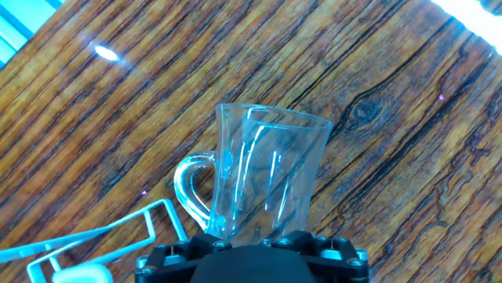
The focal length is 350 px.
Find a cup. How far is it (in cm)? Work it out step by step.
Position in the image: (256, 146)
Edges: (187, 156), (311, 191)
Size in pixels = √((311 − 187)² + (191 − 156)²) = 129 px
Actual size ≈ 11.3 cm
Distance from the camera = focal length × actual size / size in pixels = 350 × 11.3 / 129 = 30.7 cm
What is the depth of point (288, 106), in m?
0.32
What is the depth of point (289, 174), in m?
0.28
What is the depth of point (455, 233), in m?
0.30
